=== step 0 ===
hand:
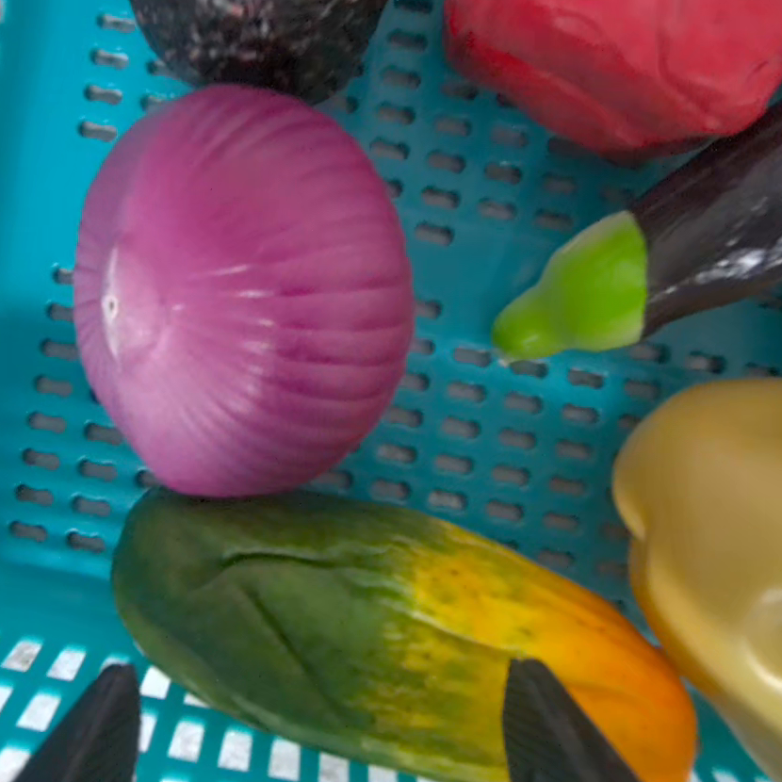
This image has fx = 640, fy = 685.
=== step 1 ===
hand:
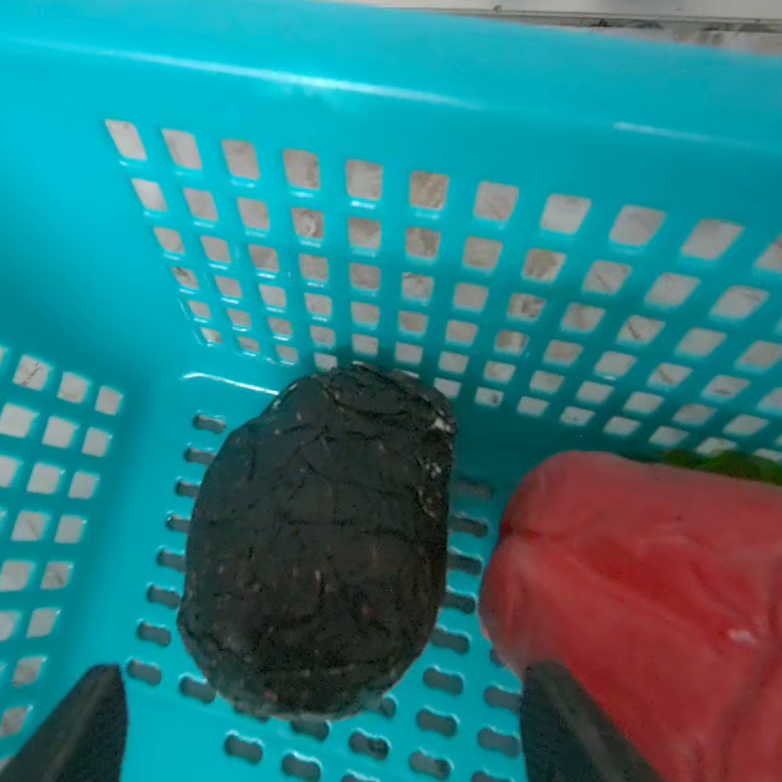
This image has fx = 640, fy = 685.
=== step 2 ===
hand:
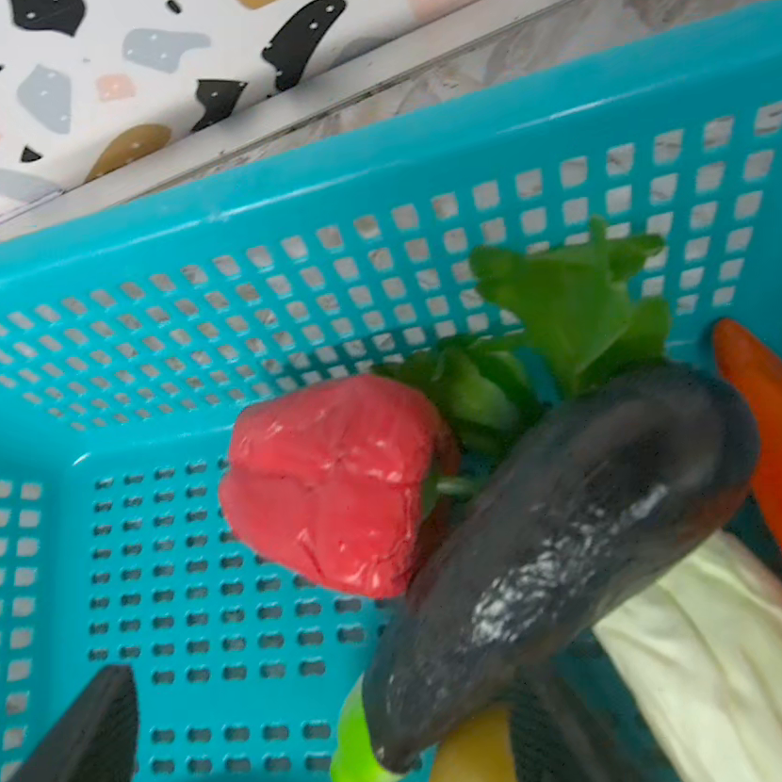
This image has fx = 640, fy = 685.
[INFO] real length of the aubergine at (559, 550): 11.7 cm
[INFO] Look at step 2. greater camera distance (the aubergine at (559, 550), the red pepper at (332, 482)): the red pepper
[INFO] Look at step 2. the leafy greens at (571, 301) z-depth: 17.2 cm
